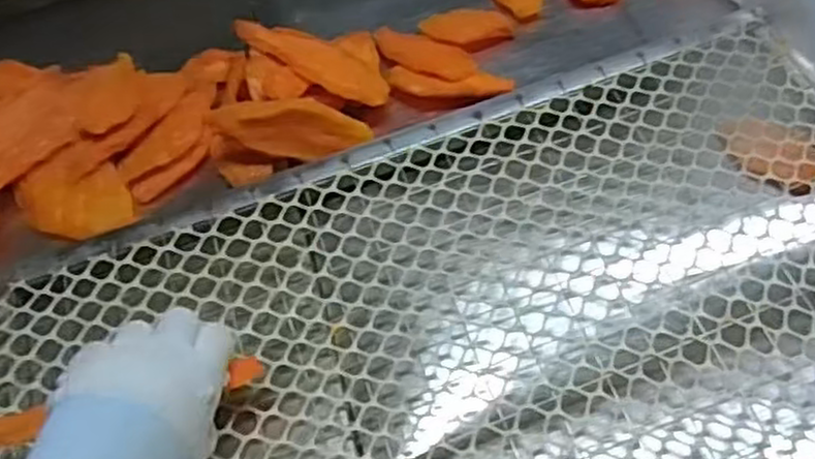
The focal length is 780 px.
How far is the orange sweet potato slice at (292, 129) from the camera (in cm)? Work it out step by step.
Endpoints: (215, 130), (372, 130)
Real size ~ 11.7 cm
Size in the image = 372 - 215 = 157 px
Distance from the camera = focal length * real size / size in the image = 780 * 11.7 / 157 = 58.1 cm
